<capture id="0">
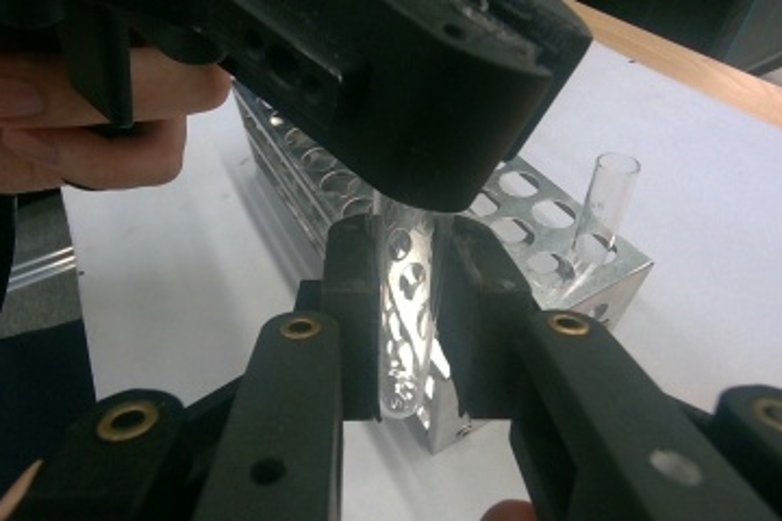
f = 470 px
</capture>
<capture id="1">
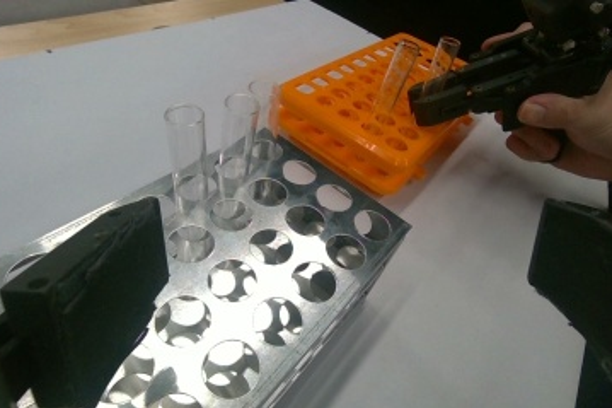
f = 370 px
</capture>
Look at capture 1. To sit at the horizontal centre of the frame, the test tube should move right.
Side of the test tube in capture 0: right.
